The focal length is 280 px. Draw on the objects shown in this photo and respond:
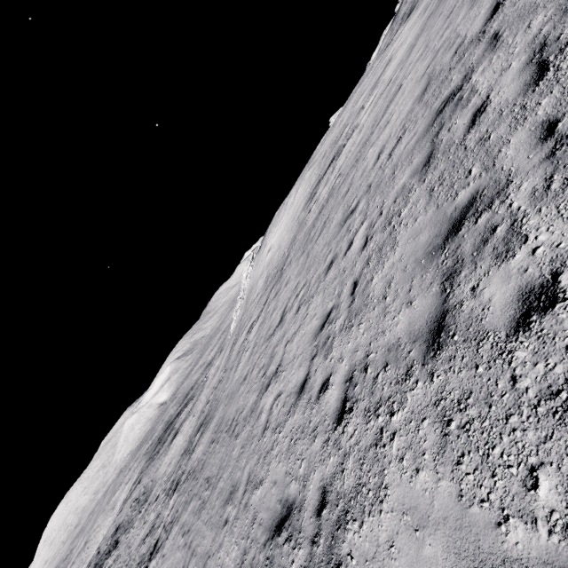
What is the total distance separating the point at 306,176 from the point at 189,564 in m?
25.4

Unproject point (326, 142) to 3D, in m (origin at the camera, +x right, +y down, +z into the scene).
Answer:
(3.86, -12.97, 26.03)

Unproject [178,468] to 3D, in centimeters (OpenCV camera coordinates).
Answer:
(-839, 1469, 2266)

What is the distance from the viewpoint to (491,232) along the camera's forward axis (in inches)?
139

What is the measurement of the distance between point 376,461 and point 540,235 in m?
3.21

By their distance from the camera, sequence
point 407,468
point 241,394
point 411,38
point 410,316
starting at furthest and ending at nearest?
point 411,38
point 241,394
point 410,316
point 407,468

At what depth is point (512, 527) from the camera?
6.90ft

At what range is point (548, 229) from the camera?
286cm

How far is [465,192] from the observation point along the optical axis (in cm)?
439

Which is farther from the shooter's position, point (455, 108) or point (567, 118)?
point (455, 108)

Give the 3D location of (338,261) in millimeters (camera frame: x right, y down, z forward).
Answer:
(1662, -689, 8648)

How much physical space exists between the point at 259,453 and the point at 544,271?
7.56 m

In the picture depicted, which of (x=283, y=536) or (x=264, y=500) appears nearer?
(x=283, y=536)

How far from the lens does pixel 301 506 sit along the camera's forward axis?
4785mm

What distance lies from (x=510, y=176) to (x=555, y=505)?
139 inches

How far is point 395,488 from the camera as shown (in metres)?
3.20

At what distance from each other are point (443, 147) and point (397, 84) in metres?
9.27

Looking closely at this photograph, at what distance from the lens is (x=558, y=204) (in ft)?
9.42

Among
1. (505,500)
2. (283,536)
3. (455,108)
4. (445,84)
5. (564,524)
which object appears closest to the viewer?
(564,524)

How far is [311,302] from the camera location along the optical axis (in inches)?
368

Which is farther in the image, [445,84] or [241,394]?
[241,394]

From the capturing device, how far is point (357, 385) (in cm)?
482

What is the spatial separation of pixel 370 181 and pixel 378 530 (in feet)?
29.0
